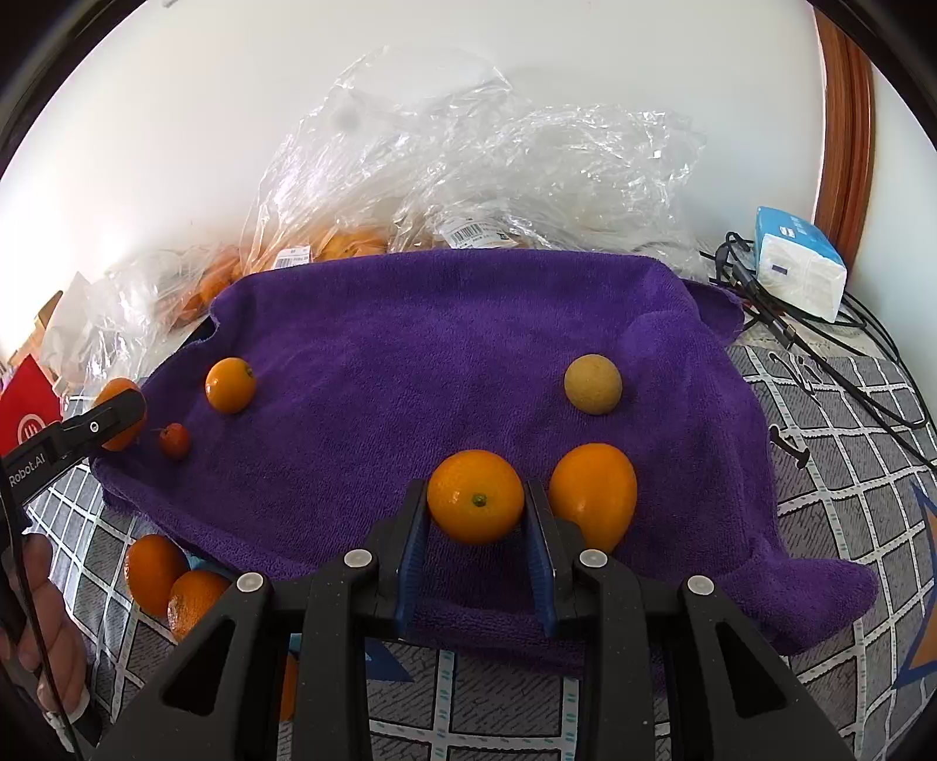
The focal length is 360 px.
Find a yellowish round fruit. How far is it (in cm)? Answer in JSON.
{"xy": [592, 384], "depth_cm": 14.9}
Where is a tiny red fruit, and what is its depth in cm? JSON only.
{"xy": [174, 439], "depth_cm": 16.0}
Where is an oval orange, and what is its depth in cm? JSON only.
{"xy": [593, 495], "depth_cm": 10.7}
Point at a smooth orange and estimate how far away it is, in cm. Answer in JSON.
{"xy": [476, 496], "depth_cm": 9.9}
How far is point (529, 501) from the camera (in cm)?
10.5
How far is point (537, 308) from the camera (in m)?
0.217
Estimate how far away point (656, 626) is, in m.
0.062
